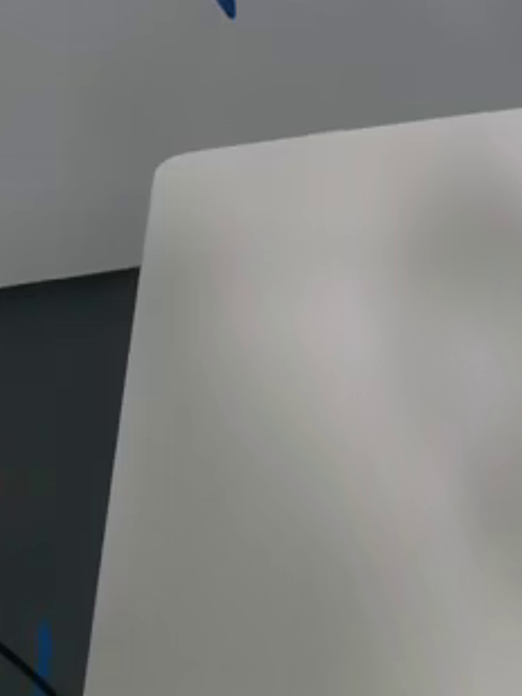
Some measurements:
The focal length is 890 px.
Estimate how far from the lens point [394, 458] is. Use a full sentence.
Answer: Looking through the camera, point [394, 458] is about 25.9 inches away.
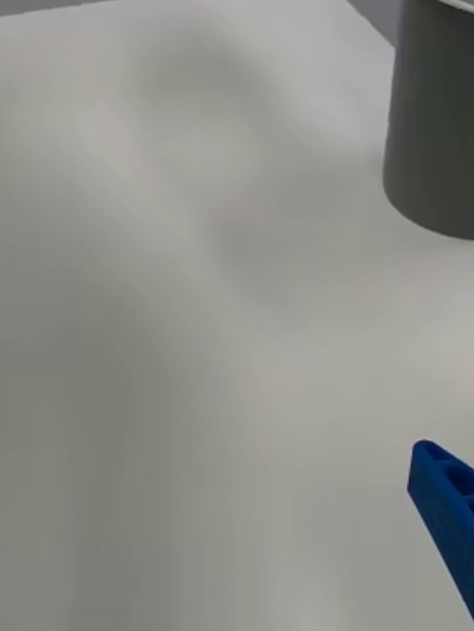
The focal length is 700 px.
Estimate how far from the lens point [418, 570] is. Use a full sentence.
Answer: Looking through the camera, point [418, 570] is about 18.4 inches away.
